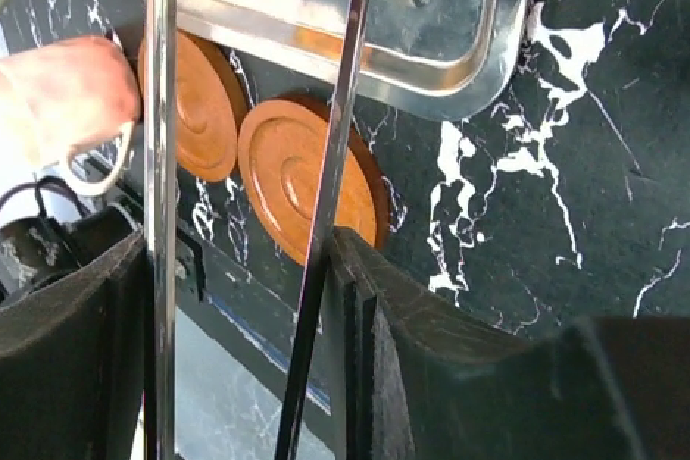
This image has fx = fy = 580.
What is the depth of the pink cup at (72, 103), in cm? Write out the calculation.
Actual span ≈ 11.3 cm
Endpoints: (45, 46), (111, 186)
Apparent span = √((111 - 45)² + (186 - 46)²) = 155 px
Depth = focal length · actual span / apparent span = 580 · 11.3 / 155 = 42.3 cm
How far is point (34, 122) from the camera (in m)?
0.40
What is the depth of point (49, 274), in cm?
46.6
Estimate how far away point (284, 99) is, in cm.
31.0
